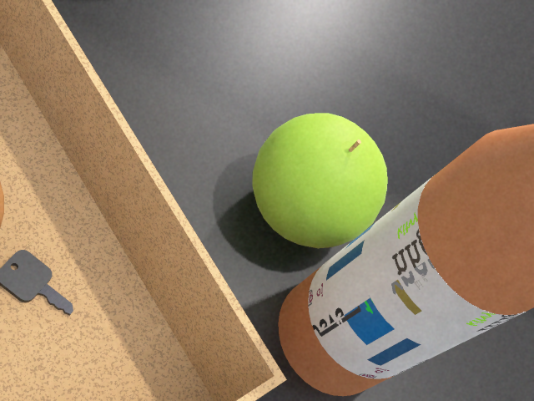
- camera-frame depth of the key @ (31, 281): 42.4 cm
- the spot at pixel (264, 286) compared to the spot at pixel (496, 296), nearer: The spot at pixel (496, 296)
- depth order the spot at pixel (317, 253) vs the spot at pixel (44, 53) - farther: The spot at pixel (317, 253)
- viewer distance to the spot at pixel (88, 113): 43.0 cm
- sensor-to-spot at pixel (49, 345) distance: 41.6 cm
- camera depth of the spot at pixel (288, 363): 47.3 cm
